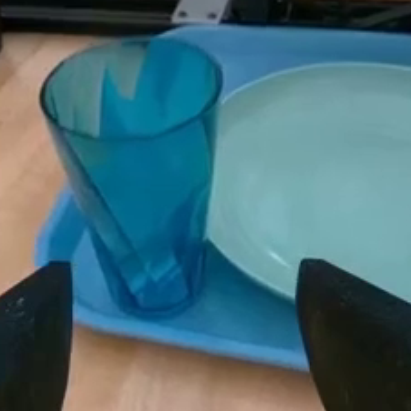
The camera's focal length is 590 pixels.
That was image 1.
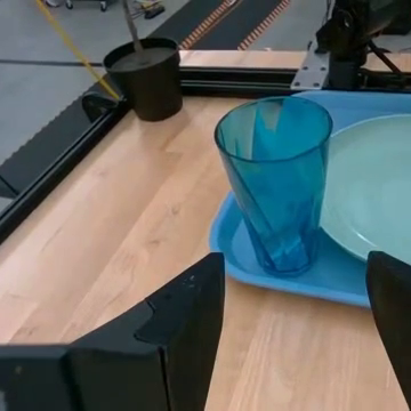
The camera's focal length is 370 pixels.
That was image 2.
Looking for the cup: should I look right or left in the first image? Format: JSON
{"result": "left"}
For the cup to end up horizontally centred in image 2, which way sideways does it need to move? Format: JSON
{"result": "left"}
